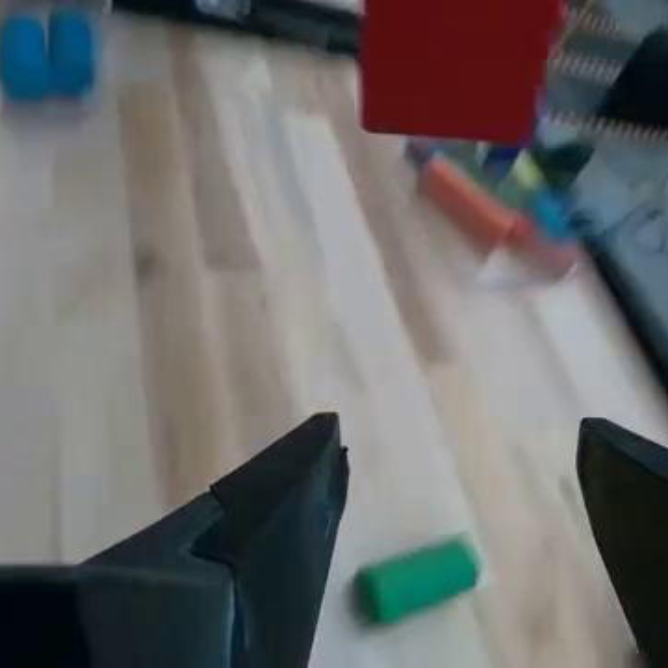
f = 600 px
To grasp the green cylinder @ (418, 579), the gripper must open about 3.0 centimeters.
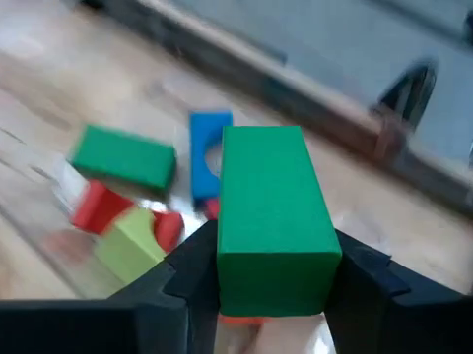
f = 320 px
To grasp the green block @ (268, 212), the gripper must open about 2.9 centimeters.
